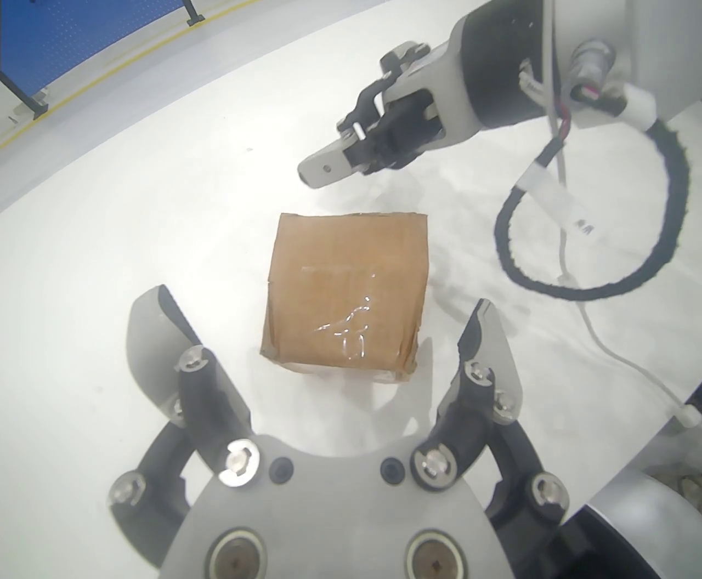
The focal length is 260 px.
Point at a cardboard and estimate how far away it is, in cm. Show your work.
Position in the image: (347, 280)
Endpoints: (269, 278), (423, 298)
Span in the image = √((423 − 269)² + (298 − 278)²) = 155 px
Physical span ≈ 7.1 cm
Depth = focal length × physical span ÷ span in the image = 260 × 7.1 ÷ 155 = 11.9 cm
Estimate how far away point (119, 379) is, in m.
0.215
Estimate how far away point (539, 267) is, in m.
0.201
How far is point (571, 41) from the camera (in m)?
0.080
